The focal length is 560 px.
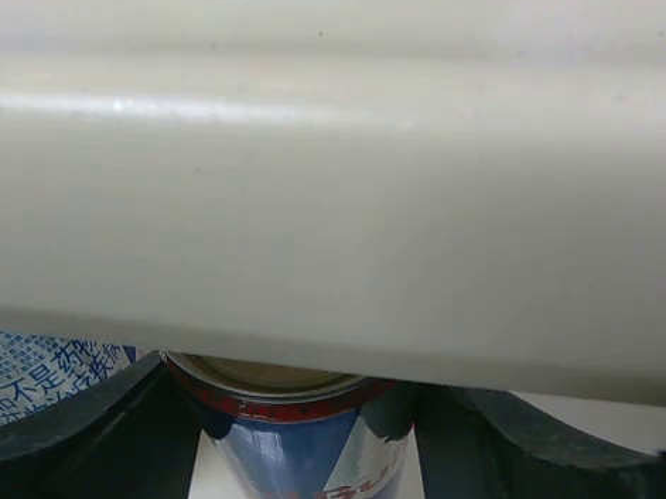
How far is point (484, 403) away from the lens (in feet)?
0.300

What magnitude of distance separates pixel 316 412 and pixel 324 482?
30 mm

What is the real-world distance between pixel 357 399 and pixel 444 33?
6.2 centimetres

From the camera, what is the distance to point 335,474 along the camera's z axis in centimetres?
11.0

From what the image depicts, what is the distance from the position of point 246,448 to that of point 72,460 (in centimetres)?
3.8

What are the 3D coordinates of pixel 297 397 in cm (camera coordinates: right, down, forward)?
(-0.6, 2.4, 8.9)

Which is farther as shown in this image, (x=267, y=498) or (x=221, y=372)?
(x=267, y=498)

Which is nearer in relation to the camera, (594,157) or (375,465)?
(594,157)

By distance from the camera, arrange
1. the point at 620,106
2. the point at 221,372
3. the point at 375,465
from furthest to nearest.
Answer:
the point at 375,465
the point at 221,372
the point at 620,106

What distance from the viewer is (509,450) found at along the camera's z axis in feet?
0.230

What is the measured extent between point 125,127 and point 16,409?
141 millimetres

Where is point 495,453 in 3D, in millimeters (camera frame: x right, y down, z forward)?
(21, 27, 71)

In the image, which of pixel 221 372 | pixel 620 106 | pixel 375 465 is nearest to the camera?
pixel 620 106

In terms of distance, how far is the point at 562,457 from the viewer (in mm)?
63

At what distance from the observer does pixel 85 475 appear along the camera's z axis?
0.073 meters

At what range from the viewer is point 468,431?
0.083 metres

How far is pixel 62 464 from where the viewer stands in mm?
68

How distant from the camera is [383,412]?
0.099 meters

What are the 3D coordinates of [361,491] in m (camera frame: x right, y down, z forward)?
(0.006, 0.054, 0.122)

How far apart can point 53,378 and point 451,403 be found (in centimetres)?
11.6

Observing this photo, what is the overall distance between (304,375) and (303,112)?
0.176ft

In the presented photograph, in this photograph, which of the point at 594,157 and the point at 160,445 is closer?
the point at 594,157

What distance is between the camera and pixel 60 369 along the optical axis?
0.507 ft
